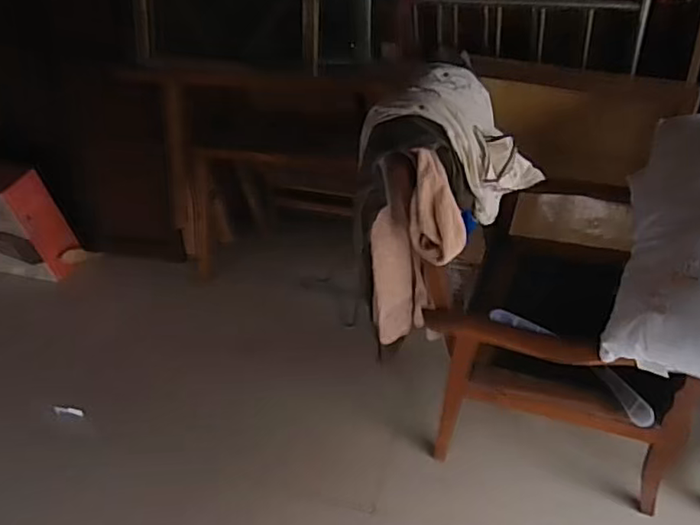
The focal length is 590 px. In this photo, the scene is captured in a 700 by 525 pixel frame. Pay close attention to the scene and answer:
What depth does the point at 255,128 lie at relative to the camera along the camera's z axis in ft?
6.72

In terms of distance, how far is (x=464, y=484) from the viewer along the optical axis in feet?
5.19

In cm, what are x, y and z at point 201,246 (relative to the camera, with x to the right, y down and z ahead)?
(-52.3, -5.7, 214.3)

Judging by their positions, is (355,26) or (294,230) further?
(294,230)

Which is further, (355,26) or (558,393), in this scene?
(355,26)

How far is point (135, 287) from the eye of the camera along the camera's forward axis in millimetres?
2439

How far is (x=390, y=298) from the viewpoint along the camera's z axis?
1283 millimetres

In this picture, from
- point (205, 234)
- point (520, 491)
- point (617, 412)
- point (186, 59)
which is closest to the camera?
point (617, 412)

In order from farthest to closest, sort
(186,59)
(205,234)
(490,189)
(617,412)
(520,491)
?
(205,234) > (186,59) > (520,491) > (617,412) > (490,189)

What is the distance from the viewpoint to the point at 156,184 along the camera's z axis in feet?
7.71

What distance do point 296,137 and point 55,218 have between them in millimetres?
988

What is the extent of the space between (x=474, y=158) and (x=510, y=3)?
38.25 inches

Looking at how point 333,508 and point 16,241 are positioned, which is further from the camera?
point 16,241

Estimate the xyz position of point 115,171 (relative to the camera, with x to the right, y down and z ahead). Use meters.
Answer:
(-0.920, -0.358, 2.410)

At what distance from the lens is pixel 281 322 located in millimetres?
2230

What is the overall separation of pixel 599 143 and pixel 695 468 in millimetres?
1003

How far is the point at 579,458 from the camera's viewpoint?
5.336 ft

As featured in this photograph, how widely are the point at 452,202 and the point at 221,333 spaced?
4.990ft

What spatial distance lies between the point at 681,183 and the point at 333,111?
1.08 meters

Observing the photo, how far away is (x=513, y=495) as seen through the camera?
5.081ft

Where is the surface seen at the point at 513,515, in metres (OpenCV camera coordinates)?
(0.428, 0.661, 1.514)

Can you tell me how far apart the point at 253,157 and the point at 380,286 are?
3.352 ft

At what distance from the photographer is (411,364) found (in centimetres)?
174.5
